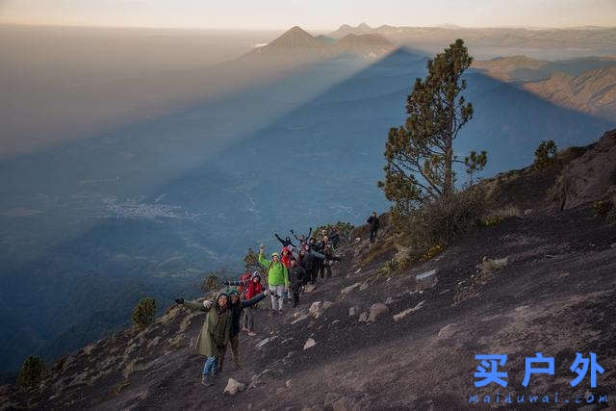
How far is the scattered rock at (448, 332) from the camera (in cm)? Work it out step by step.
Endpoints: (437, 336), (457, 326)
Physical size ≈ 36.7 cm
Size in pixels = √((457 − 437)² + (336 − 326)²) = 22 px
Focal length ≈ 420 px
Depth = focal length × physical size ÷ size in pixels = 420 × 36.7 ÷ 22 = 700.6 cm
